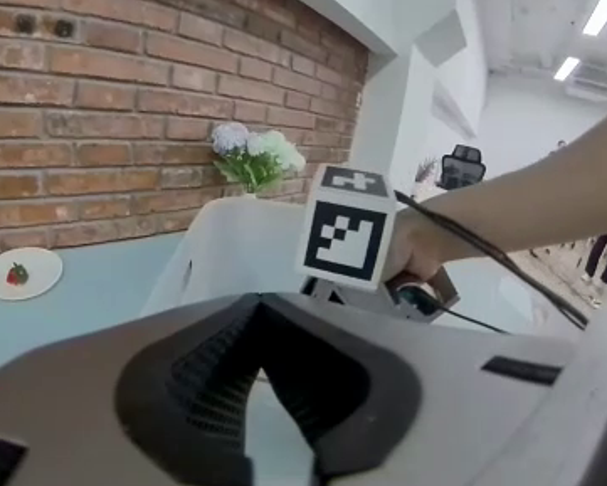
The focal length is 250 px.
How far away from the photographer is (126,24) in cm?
26.8

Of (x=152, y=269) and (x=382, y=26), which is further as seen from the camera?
(x=382, y=26)

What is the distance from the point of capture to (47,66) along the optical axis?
0.212 metres

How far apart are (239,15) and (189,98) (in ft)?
0.801

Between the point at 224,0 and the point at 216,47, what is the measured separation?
0.117 metres

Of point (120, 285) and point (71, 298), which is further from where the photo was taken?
point (120, 285)

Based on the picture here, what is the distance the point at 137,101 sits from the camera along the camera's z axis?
365 millimetres

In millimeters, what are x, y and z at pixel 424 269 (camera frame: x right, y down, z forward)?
(111, 28, 237)

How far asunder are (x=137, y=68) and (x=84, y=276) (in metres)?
0.411

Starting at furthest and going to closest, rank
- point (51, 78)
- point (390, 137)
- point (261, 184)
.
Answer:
point (390, 137) > point (261, 184) > point (51, 78)

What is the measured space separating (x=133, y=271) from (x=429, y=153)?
239.4cm

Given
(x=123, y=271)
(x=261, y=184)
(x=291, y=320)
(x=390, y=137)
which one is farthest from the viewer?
(x=390, y=137)

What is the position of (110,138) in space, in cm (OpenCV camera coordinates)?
(-36.7, -18.1, 36.3)

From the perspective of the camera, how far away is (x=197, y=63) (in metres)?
0.413

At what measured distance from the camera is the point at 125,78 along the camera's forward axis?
323 mm

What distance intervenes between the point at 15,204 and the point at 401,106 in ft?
3.912

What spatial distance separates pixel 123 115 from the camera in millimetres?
359

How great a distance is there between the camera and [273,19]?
486 millimetres

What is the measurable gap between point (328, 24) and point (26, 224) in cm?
99.6

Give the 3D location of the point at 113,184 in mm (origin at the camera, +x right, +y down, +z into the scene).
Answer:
(-382, -100, 413)

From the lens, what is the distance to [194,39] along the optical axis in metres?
0.378

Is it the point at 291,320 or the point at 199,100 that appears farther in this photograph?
the point at 199,100

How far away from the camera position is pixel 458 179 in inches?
98.86
